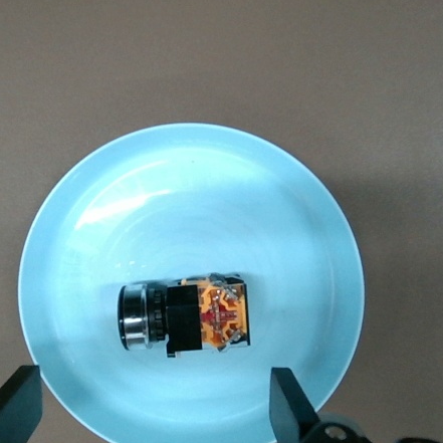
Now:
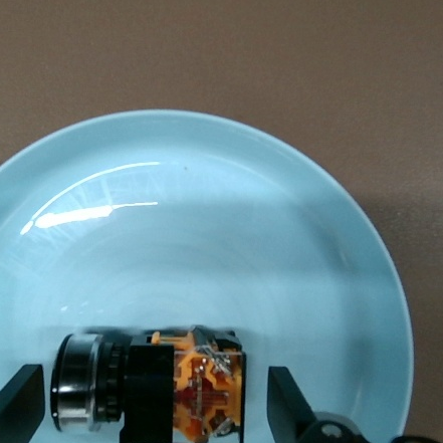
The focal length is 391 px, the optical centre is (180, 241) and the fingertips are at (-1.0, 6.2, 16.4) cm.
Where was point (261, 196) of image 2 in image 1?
[249, 176]
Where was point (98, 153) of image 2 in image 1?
[130, 158]
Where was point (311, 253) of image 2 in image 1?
[289, 215]
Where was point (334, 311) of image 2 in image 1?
[308, 256]
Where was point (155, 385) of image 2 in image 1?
[187, 311]
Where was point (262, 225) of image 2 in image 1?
[252, 197]
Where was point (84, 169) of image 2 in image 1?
[121, 170]
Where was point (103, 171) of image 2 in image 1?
[135, 169]
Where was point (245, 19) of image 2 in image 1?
[225, 49]
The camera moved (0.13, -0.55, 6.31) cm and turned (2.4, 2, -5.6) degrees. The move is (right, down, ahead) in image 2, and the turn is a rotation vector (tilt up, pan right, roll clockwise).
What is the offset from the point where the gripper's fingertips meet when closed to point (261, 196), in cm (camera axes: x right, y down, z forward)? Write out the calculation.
In image 1: (249, 176)
Lens distortion: small
Without the rotation = (249, 176) rotated by (-2.4, -2, 5.6) degrees = (240, 199)
Parallax in x = 240 − 261 = -21 px
Pixels from centre = 240 − 180 = 60 px
Depth = (focal length × move right − pixels from centre × move ahead) / parallax = (391 × 0.13 − 60 × 6.31) / (-21) = (50.83 − 378.6) / (-21) = -327.77 / (-21) = 15.6 cm
Right of the camera = (x − centre x) × depth / focal length = (261 − 180) × 15.6 / 391 = 3.2 cm
Down from the camera = (y − centre y) × depth / focal length = (196 − 241) × 15.6 / 391 = -1.8 cm
Offset = (right, down, depth) − fingertips = (3.2, -1.8, 15.6) − (-1.0, 6.2, 16.4) = (4.2, -8.0, -0.8) cm
Between the fingers? no
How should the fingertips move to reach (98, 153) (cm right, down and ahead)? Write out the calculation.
In image 1: (130, 158)
Lens distortion: small
Without the rotation = (130, 158) rotated by (-2.4, -2, 5.6) degrees = (124, 169)
Parallax in x = 124 − 98 = 26 px
Pixels from centre = 124 − 180 = -56 px
Depth = (focal length × move right − pixels from centre × move ahead) / parallax = (391 × 0.13 − (-56) × 6.31) / 26 = (50.83 − (-353.36)) / 26 = 404.19 / 26 = 15.5 cm
Right of the camera = (x − centre x) × depth / focal length = (98 − 180) × 15.5 / 391 = -3.3 cm
Down from the camera = (y − centre y) × depth / focal length = (153 − 241) × 15.5 / 391 = -3.5 cm
Offset = (right, down, depth) − fingertips = (-3.3, -3.5, 15.5) − (-1.0, 6.2, 16.4) = (-2.3, -9.7, -0.9) cm
Between the fingers? no
